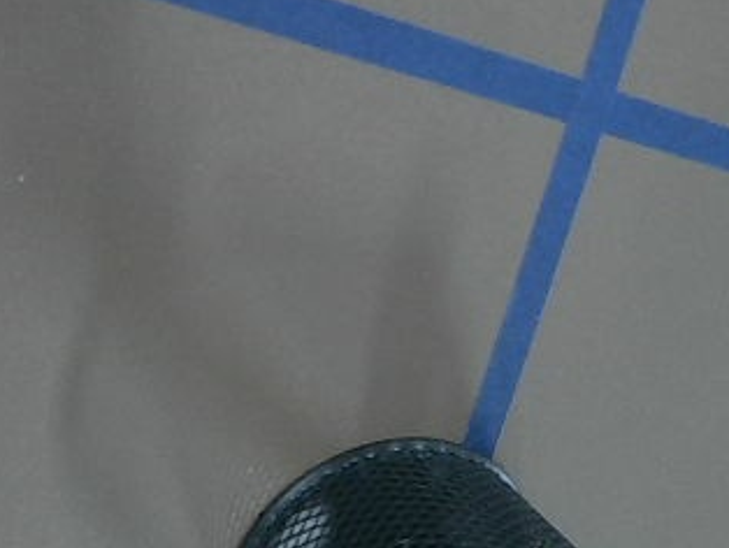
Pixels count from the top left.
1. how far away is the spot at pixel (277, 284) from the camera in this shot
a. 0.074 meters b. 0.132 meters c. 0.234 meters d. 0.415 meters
c.
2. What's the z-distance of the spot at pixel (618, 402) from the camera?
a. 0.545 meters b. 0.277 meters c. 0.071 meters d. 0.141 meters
b.
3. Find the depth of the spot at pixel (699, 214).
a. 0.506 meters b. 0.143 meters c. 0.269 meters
c.
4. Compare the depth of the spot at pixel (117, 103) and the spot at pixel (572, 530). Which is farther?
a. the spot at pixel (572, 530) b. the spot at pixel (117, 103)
a.
